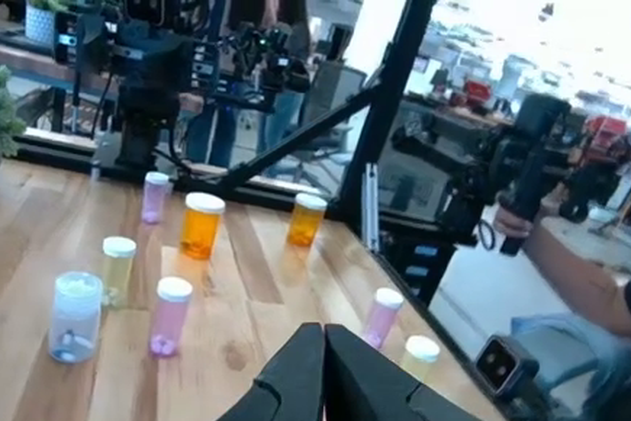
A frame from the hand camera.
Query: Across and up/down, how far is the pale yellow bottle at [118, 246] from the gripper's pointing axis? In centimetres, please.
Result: It's 16.3cm left and 7.1cm down in the gripper's frame.
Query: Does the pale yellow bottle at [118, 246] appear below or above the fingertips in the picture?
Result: In the picture, the pale yellow bottle at [118, 246] is above the fingertips.
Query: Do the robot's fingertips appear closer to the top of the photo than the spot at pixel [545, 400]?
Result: Yes.
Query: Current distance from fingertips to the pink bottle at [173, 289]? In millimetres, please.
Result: 279mm.
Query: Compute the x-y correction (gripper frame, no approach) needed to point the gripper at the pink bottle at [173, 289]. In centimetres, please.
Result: The alignment correction needed for the pink bottle at [173, 289] in the gripper frame is 10.1cm left and 8.8cm down.
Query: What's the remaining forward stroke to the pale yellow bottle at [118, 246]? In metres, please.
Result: About 0.305m.
